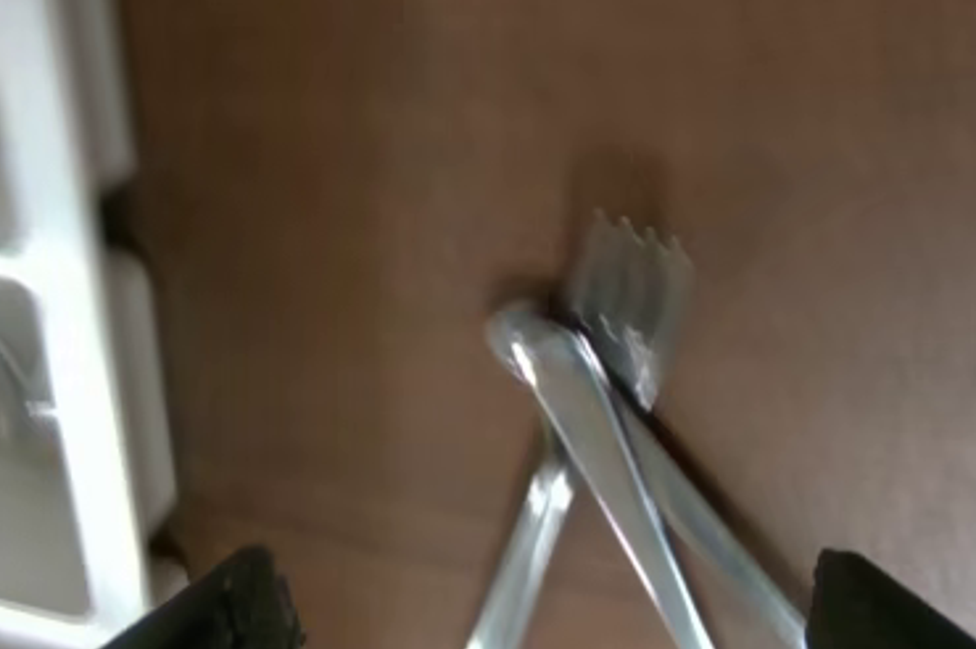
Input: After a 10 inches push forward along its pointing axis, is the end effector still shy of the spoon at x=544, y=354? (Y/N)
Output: N.
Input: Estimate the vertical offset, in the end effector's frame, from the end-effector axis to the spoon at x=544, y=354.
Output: Down: 1.4 inches.
